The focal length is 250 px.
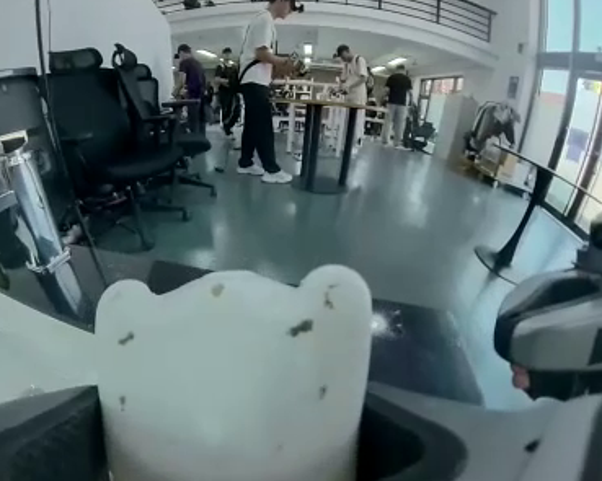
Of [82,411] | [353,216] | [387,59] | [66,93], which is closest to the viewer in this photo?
[82,411]

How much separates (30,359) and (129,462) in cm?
19.5

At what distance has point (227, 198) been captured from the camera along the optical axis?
1862mm

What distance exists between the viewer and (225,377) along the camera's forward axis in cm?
6.6

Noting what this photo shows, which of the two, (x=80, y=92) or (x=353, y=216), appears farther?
(x=353, y=216)

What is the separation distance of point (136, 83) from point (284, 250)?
1566 millimetres

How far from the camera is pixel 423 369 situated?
0.671 feet

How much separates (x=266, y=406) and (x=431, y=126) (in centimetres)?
753.7

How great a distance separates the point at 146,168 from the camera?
1.014 metres

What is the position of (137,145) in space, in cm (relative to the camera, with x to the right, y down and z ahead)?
(-99.5, -64.5, 129.9)

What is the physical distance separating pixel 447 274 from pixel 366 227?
0.599 meters

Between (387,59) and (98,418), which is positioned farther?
(387,59)

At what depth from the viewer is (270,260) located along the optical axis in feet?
4.113

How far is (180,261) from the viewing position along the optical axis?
3.623 ft

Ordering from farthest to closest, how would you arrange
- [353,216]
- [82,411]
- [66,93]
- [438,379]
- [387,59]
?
[387,59] > [353,216] > [66,93] > [438,379] > [82,411]

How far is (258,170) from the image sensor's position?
96.81 inches

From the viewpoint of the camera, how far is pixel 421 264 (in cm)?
146.3

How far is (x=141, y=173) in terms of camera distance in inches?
39.03

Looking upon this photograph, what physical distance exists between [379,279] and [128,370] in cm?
130.4

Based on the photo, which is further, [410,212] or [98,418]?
[410,212]

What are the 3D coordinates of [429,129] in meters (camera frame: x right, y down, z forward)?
(3.369, -2.789, 6.143)

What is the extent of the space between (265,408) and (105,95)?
1775mm

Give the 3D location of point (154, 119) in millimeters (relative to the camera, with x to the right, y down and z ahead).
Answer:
(-829, -763, 1235)
